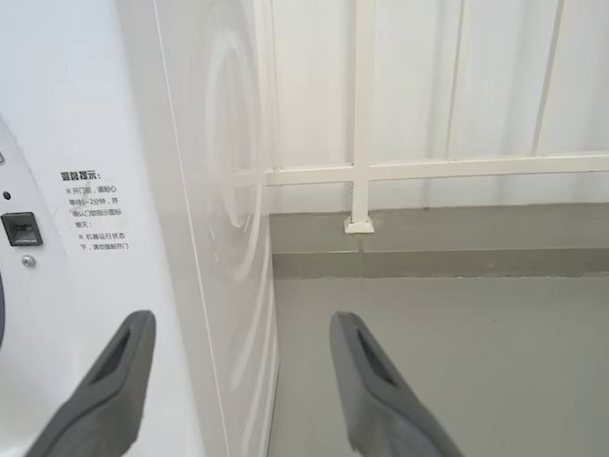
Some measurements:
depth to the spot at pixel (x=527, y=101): 122.7 centimeters
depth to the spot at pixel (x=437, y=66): 121.8 centimeters
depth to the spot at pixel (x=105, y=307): 25.4 centimeters
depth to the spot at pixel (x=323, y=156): 128.9 centimeters
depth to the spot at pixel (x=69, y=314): 27.5 centimeters
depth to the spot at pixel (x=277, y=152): 125.9 centimeters
